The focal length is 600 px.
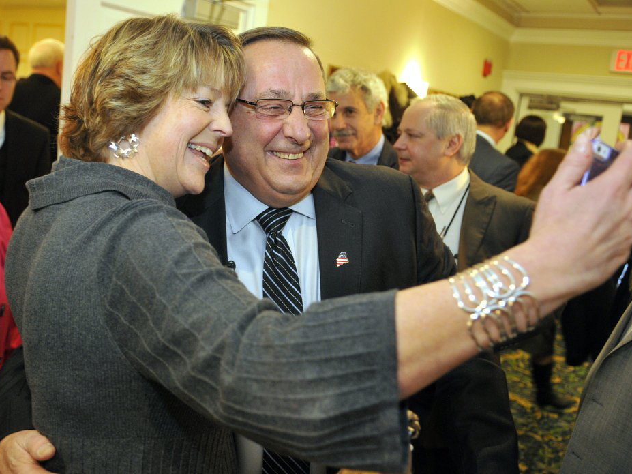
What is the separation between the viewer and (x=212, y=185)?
5.77ft

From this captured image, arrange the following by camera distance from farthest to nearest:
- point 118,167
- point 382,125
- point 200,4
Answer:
point 382,125
point 200,4
point 118,167

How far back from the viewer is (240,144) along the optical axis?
5.74 feet

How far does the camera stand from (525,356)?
192 inches

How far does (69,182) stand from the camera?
101 centimetres

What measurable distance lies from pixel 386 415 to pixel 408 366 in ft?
0.20

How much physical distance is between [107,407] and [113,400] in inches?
0.7

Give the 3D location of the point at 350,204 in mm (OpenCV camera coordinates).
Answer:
(100, -94, 1757)

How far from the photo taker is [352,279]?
1643mm

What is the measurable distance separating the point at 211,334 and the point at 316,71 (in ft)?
3.88

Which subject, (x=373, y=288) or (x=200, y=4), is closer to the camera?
(x=373, y=288)

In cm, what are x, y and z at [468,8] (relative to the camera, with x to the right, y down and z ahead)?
(203, -305, 796)

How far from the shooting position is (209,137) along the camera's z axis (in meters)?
1.24

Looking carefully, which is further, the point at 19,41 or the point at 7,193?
the point at 19,41

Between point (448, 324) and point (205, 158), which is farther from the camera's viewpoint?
point (205, 158)

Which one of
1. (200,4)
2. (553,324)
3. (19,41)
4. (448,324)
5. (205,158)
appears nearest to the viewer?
(448,324)

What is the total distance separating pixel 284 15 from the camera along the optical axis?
4.98 meters

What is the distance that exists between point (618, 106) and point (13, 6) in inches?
360

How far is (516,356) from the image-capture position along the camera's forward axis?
4.86 metres

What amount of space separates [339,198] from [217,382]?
108 centimetres

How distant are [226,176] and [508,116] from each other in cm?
372

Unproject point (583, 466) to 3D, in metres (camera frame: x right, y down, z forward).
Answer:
(0.63, 0.55, 1.42)

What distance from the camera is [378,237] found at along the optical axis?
172 centimetres
